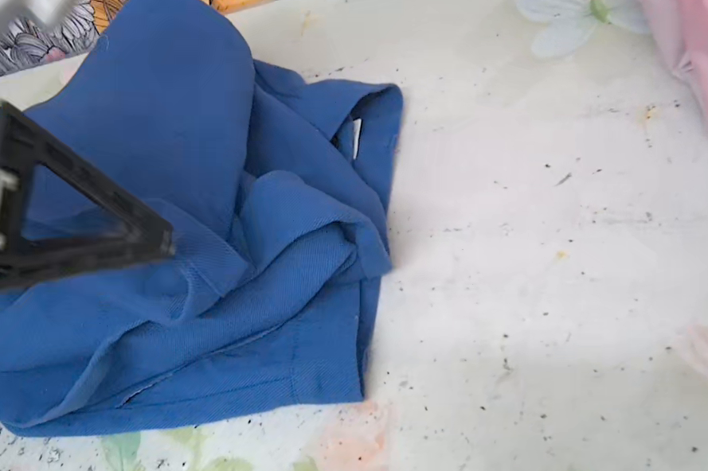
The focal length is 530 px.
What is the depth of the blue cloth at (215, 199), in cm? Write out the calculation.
Actual size ≈ 29.0 cm
Opposite edges: (127, 429), (268, 65)
Size in the image = √((268 - 127)² + (429 - 65)²) = 390 px
Distance = focal length × actual size / size in the image = 530 × 29.0 / 390 = 39.4 cm
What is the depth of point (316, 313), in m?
0.322
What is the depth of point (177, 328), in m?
0.329
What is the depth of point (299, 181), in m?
0.301
